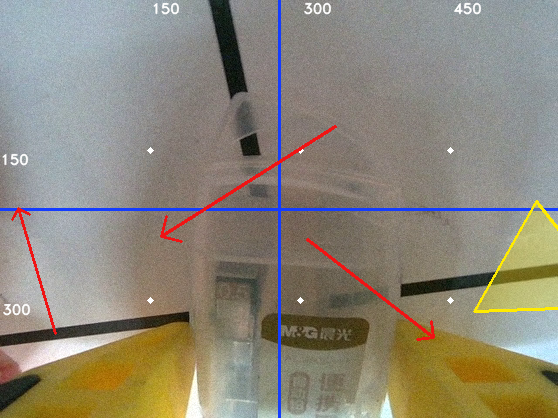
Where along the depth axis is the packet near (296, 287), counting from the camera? 74 mm
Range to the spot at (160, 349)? 74 mm
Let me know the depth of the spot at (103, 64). 69 mm
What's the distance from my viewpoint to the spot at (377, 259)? 76 mm
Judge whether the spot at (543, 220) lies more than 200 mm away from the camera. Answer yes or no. no
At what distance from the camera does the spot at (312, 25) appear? 65 mm
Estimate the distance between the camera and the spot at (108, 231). 83 mm
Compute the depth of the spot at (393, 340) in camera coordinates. 83 mm
